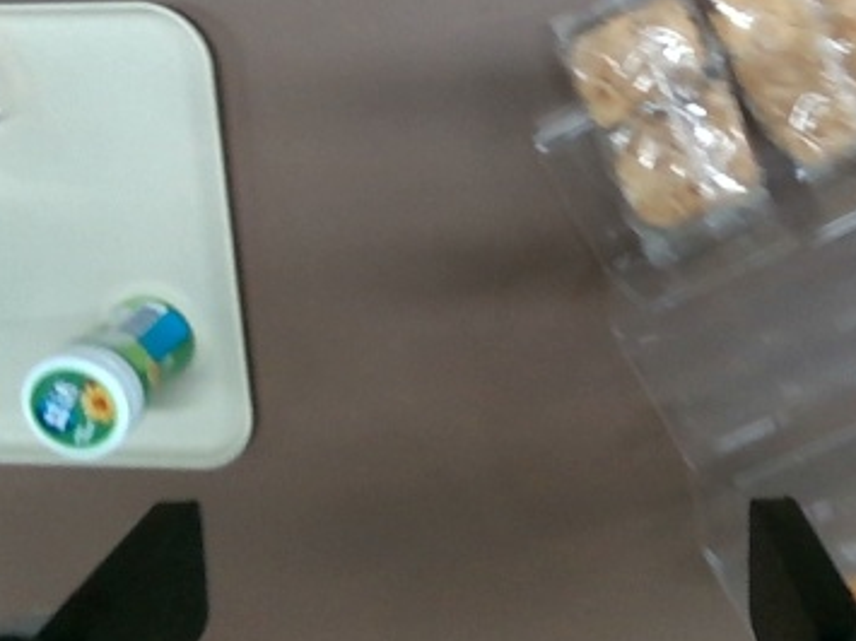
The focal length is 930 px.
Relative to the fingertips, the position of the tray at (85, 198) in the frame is higher.
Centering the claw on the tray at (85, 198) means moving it 0.24 m left and 0.00 m up.
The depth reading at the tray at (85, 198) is 0.51 m.
